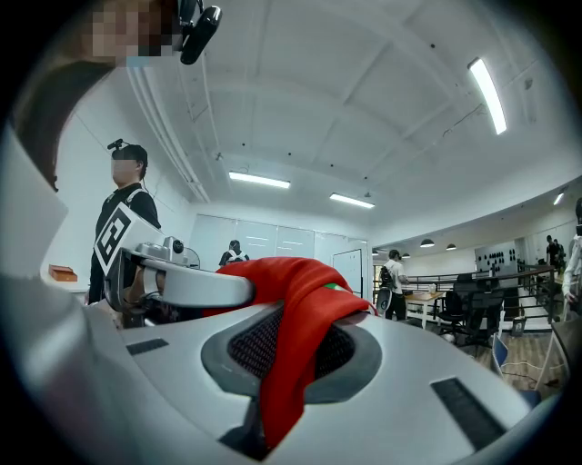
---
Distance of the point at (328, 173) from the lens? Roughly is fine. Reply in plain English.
I'd estimate 3.4 m.
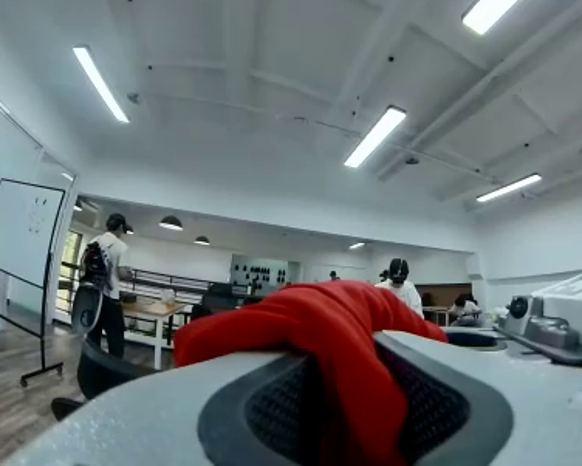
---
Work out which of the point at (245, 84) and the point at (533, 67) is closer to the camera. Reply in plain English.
The point at (533, 67), I think.
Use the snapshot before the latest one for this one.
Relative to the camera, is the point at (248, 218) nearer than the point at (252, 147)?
No
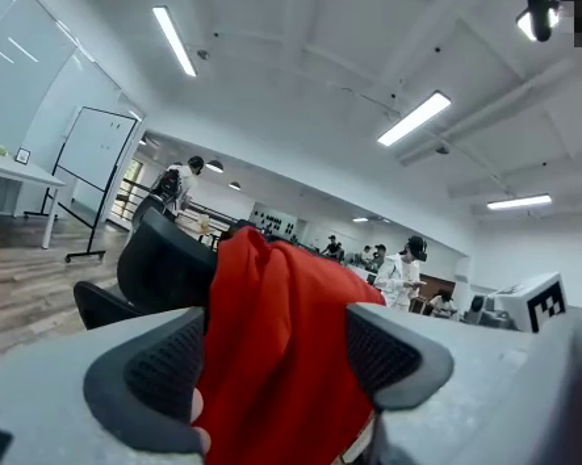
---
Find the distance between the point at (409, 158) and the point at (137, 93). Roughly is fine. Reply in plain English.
About 5.8 m, straight-line.
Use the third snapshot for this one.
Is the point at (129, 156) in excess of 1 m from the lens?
Yes
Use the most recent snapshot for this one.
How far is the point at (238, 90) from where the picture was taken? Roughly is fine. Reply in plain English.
That's 3.6 m.
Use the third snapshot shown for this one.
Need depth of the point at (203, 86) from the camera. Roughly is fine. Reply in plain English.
I'd estimate 3.5 m.
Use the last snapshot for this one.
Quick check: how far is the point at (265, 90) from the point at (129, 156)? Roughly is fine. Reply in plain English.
I get 3.4 m.
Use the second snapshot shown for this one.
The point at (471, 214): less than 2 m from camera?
No
